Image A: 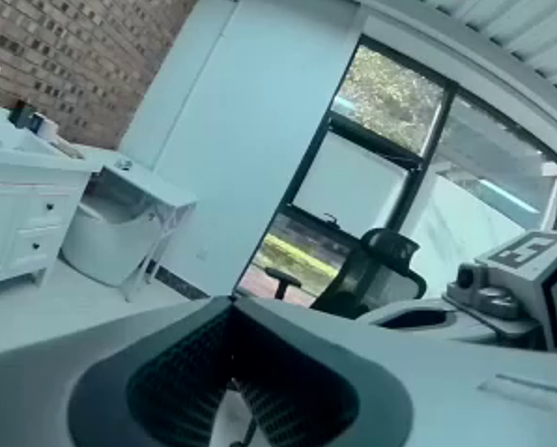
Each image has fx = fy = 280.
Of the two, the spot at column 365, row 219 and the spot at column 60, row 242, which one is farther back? The spot at column 365, row 219.
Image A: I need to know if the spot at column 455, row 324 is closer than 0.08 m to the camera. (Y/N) N.
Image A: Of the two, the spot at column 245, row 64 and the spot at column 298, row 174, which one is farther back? The spot at column 298, row 174.
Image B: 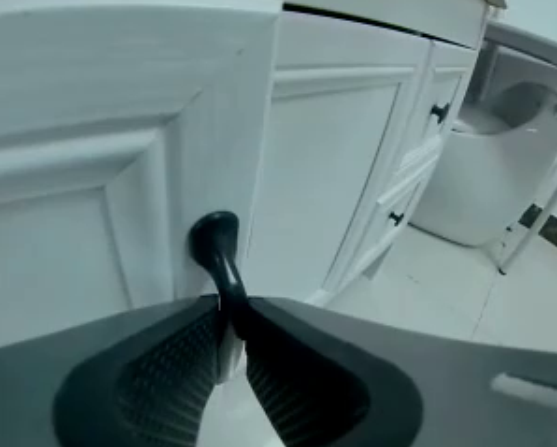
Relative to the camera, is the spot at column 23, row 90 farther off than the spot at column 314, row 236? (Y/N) N.
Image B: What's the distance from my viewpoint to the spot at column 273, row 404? 0.10 m.
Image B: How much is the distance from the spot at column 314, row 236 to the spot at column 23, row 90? 0.29 m.
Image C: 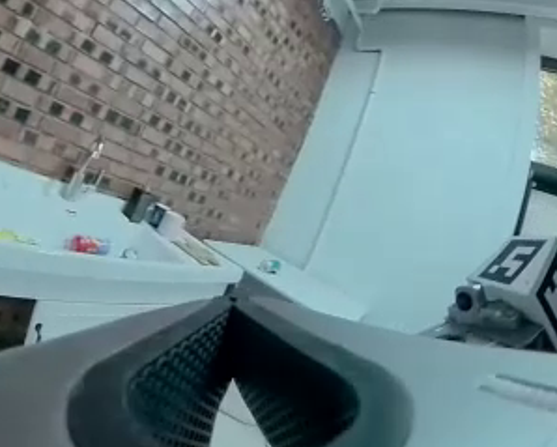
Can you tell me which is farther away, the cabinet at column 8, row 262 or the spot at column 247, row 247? The spot at column 247, row 247.
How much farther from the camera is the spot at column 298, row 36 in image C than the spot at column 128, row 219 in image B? 1.37 m.
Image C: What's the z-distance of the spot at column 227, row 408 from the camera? 1.35 m.
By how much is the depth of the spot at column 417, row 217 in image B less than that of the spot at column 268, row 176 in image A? 0.97 m.
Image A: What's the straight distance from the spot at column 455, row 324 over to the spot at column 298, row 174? 2.13 m.
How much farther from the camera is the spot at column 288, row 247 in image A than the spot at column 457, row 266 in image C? 0.95 m.
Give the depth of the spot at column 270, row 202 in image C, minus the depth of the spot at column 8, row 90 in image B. 1.88 m.
